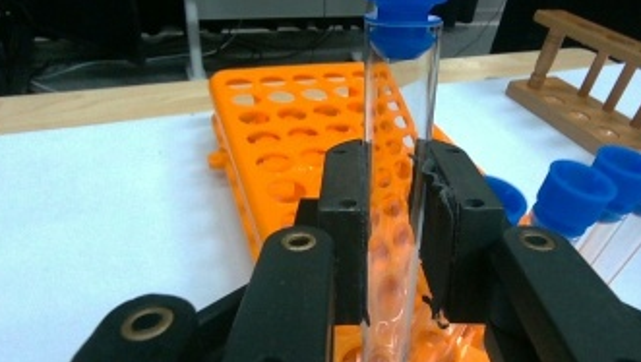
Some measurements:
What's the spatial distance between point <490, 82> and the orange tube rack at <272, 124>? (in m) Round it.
About 0.29 m.
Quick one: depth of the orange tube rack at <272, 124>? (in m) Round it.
Its depth is about 0.24 m.
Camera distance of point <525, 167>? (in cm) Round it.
31 cm, roughly.
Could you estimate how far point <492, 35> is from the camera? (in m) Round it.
About 2.53 m from the camera.
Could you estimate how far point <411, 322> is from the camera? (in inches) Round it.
Maybe 4 in.
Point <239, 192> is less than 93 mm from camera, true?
no
